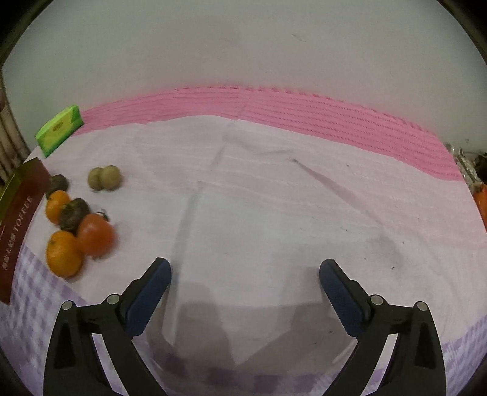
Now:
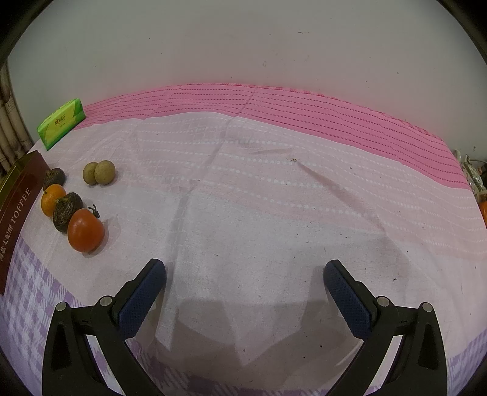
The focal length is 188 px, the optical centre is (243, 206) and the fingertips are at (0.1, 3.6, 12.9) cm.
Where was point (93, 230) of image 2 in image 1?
[104, 234]
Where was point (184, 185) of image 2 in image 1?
[192, 187]
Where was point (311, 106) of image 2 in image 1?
[307, 106]
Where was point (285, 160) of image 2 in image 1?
[286, 161]
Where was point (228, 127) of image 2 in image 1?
[229, 130]
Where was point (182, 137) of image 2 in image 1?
[186, 141]
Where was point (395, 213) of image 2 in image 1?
[392, 207]
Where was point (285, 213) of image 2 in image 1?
[288, 211]
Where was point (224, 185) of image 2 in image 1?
[230, 185]
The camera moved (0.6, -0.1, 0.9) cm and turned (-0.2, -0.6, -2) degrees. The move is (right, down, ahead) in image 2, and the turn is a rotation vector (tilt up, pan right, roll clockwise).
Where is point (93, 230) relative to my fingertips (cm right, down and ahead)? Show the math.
Same point in image 1: (104, 234)
Lens distortion: too large to triangulate
Depth by eye ≈ 10.6 cm
Right of the camera ≈ -11.1 cm
Down from the camera ≈ 1.7 cm
From the fingertips = (right, down, depth) − fingertips = (-11.1, 1.7, 10.6) − (0.1, 3.6, 12.9) = (-11.2, -1.9, -2.3) cm
Between the fingers? no
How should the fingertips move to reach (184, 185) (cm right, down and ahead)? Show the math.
Same point in image 1: (192, 187)
Lens distortion: small
Without the rotation = (192, 187) rotated by (0.2, 0.6, 2) degrees = (195, 185)
Shift in x = 195 − 184 = 11 px
Pixels from centre = 195 − 243 = -48 px
Depth = (focal length × move right − pixels from centre × move ahead) / shift = (188 × 0.6 − (-48) × 0.9) / 11 = (112.8 − (-43.2)) / 11 = 156 / 11 = 14.2 cm
Right of the camera = (x − centre x) × depth / focal length = (184 − 243) × 14.2 / 188 = -4.5 cm
Down from the camera = (y − centre y) × depth / focal length = (185 − 206) × 14.2 / 188 = -1.6 cm
From the fingertips = (right, down, depth) − fingertips = (-4.5, -1.6, 14.2) − (0.1, 3.6, 12.9) = (-4.6, -5.2, 1.3) cm
Between the fingers? no
